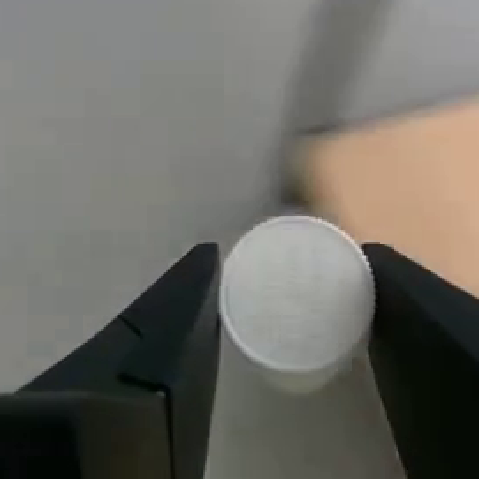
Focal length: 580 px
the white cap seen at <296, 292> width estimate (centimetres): 2.6
